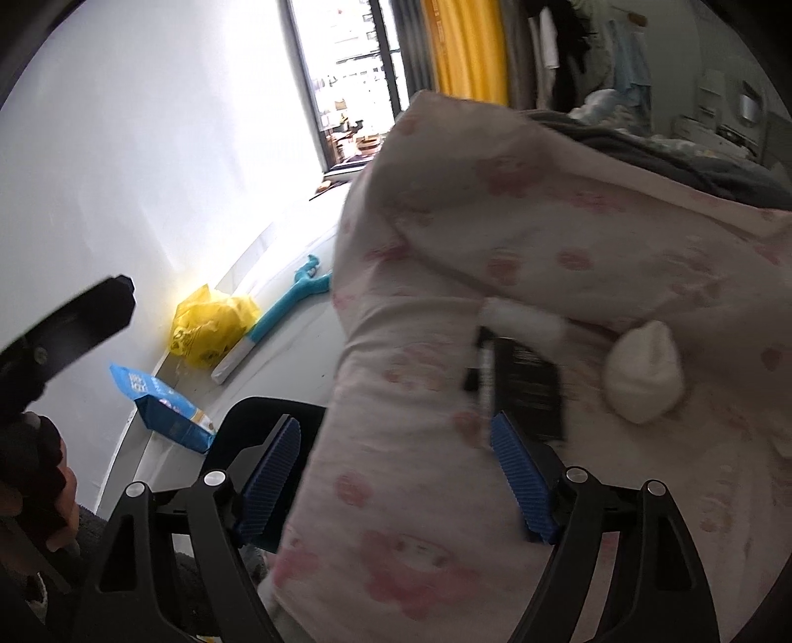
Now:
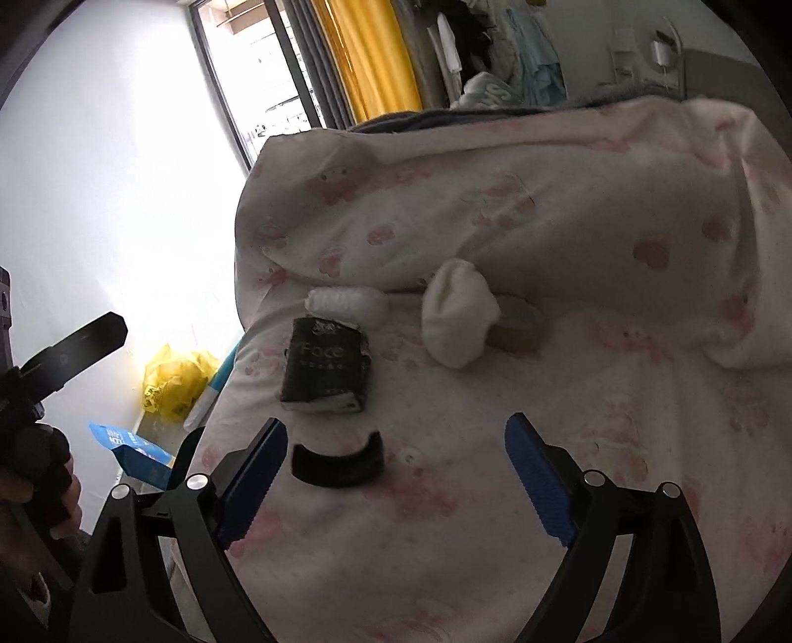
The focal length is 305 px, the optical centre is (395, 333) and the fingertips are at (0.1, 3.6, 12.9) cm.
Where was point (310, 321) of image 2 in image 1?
[506, 344]
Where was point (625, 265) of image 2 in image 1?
[751, 359]
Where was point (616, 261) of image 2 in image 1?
[748, 355]
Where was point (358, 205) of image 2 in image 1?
[538, 210]
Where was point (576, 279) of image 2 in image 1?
[720, 360]
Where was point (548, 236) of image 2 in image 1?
[721, 322]
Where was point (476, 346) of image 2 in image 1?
[661, 410]
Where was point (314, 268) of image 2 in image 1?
[478, 266]
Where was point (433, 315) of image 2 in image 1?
[645, 376]
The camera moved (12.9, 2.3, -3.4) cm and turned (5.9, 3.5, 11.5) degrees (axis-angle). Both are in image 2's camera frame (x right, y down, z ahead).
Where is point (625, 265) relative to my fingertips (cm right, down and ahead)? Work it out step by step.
Same point in image 1: (751, 359)
Lens distortion: too large to triangulate
Depth ≈ 16.1 cm
Right of the camera ≈ 15.7 cm
Down from the camera ≈ -4.6 cm
From the fingertips = (right, down, depth) − fingertips = (15.7, -4.6, 16.1) − (0.1, 3.6, 12.9) = (15.6, -8.2, 3.2) cm
Between the fingers? no
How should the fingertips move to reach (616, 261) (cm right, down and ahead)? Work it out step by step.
Same point in image 1: (748, 355)
Lens distortion: too large to triangulate
Depth ≈ 16.3 cm
Right of the camera ≈ 15.0 cm
Down from the camera ≈ -4.9 cm
From the fingertips = (right, down, depth) − fingertips = (15.0, -4.9, 16.3) − (0.1, 3.6, 12.9) = (14.9, -8.5, 3.4) cm
Between the fingers? no
